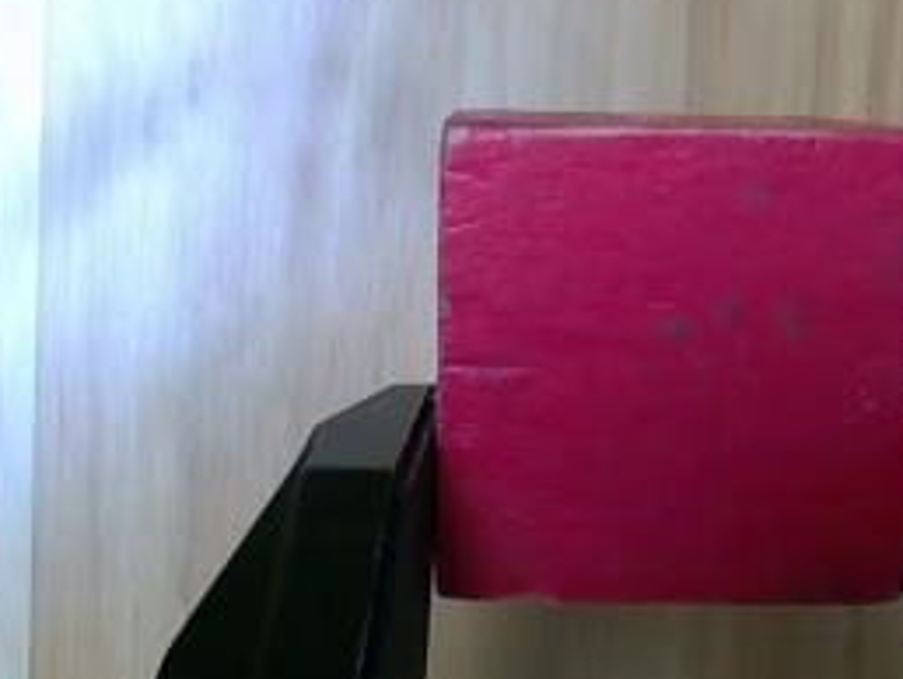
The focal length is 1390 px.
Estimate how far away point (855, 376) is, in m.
0.115
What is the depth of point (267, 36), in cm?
16.8
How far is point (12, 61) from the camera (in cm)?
16.5
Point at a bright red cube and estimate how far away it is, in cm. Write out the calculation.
Position in the image: (684, 355)
Edge pixels: (673, 605), (690, 122)
Size in the image = sqrt((690 - 673)^2 + (605 - 122)^2) = 483 px
Physical size: about 4.1 cm
Distance from the camera = focal length * physical size / size in the image = 1390 * 4.1 / 483 = 11.8 cm
